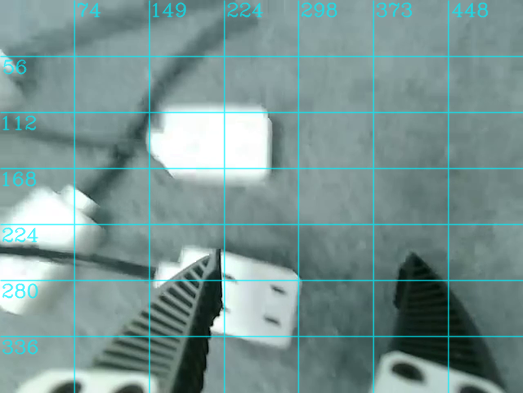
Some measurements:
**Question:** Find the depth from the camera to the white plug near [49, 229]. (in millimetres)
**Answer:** roughly 161 mm

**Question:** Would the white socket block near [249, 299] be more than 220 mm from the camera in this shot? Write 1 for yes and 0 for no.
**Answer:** 0

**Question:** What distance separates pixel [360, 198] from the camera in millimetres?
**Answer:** roughly 178 mm

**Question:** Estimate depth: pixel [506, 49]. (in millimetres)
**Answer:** roughly 196 mm

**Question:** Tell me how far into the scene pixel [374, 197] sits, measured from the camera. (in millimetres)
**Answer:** roughly 178 mm

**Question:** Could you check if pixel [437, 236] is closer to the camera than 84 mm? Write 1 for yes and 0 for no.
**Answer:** 0

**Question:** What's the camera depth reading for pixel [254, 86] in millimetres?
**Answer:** roughly 195 mm

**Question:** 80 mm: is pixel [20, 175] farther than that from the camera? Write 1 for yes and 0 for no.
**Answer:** 1

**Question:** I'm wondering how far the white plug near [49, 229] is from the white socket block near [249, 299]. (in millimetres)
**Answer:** roughly 93 mm

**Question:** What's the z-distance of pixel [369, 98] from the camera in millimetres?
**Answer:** roughly 191 mm

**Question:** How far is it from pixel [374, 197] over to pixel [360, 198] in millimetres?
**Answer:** roughly 7 mm

